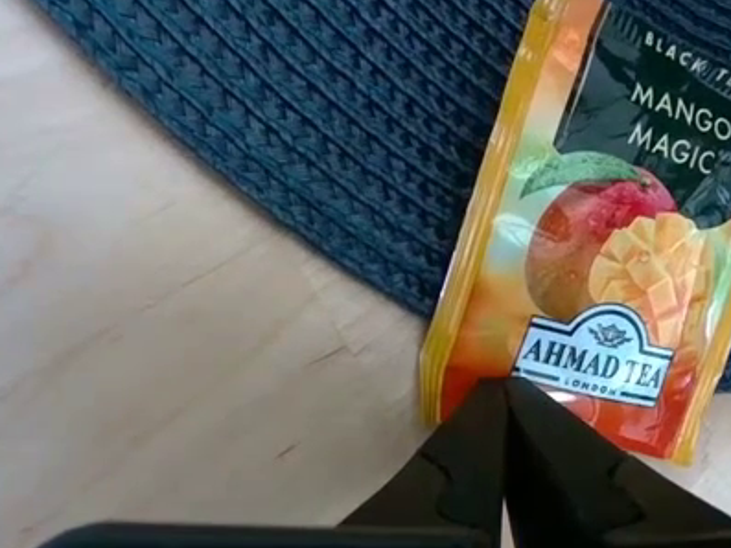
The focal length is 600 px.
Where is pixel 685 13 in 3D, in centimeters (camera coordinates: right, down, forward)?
(7.4, -6.0, 13.2)

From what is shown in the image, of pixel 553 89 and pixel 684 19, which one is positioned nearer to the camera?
pixel 553 89

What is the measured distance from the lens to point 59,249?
8.7 cm

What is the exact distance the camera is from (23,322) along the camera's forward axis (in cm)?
8.5

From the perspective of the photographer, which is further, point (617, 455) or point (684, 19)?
point (684, 19)

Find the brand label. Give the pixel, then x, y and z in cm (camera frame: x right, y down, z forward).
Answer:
(556, 377), at (3.5, 1.9, 10.6)

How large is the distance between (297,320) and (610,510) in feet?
0.184

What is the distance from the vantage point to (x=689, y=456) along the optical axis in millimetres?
114

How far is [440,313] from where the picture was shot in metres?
0.103

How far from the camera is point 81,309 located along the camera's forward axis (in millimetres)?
88

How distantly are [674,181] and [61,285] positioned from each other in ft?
0.330

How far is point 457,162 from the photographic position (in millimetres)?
111

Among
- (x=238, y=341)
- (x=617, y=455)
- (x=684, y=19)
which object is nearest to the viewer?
(x=617, y=455)

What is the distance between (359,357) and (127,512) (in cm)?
4.1

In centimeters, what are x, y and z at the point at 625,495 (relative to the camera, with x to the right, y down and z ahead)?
(2.8, 2.4, 6.1)

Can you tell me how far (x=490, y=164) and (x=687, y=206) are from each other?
0.038m

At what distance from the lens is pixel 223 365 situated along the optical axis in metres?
0.093

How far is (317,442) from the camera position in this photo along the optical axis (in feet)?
0.320
